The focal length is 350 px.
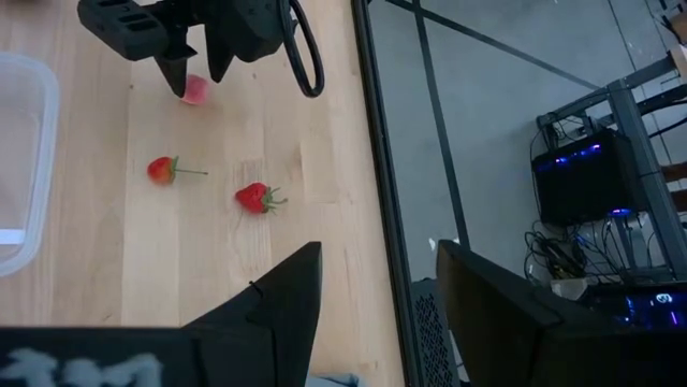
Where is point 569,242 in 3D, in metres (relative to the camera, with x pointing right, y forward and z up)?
(1.497, 2.285, -0.309)

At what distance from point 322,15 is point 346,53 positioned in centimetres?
6.7

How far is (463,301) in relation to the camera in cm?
8.6

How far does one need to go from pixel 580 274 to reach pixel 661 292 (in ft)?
1.380

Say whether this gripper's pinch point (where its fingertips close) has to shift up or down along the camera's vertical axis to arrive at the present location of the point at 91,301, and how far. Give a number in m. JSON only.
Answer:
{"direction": "down", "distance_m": 0.073}

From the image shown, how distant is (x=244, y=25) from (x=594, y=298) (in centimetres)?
227.2

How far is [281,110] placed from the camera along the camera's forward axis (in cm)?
44.7

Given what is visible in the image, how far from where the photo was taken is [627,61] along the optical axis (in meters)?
4.064

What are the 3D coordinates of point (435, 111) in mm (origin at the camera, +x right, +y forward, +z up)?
(534, 2021, 491)

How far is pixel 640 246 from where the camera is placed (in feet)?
7.156

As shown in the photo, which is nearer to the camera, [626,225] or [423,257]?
[423,257]

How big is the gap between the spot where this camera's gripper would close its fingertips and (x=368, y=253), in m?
0.350

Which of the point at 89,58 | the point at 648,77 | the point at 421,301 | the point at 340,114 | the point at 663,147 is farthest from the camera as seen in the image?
the point at 663,147

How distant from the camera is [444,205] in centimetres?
182.9

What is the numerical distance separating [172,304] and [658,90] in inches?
131.70

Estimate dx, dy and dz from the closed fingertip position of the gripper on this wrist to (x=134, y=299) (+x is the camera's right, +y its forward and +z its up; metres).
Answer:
(-0.200, 0.203, -0.075)

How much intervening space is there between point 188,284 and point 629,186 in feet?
7.745

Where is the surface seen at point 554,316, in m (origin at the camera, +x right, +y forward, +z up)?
(0.037, 0.060, -0.021)

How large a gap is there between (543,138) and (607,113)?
0.406m

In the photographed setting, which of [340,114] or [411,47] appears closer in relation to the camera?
[340,114]

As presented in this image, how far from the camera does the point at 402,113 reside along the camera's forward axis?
186.6 cm

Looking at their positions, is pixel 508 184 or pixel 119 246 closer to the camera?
pixel 119 246

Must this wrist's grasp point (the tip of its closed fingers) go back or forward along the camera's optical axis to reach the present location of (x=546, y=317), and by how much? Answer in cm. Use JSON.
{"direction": "back", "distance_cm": 4.9}

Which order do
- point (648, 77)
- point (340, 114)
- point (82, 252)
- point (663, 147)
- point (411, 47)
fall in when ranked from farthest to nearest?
1. point (663, 147)
2. point (648, 77)
3. point (411, 47)
4. point (340, 114)
5. point (82, 252)

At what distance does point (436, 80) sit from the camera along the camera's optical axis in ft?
6.942

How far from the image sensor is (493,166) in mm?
2162

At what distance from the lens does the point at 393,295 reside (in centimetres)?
45.6
